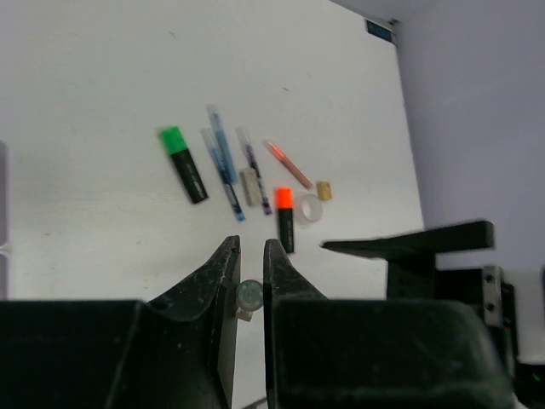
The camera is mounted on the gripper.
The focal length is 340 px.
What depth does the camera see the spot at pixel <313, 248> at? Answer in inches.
22.8
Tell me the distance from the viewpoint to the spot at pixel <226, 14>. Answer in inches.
20.7
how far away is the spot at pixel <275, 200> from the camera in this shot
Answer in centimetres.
54.0
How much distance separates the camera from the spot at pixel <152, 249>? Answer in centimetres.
41.6
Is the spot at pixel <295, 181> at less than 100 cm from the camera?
yes
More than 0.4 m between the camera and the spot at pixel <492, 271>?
no
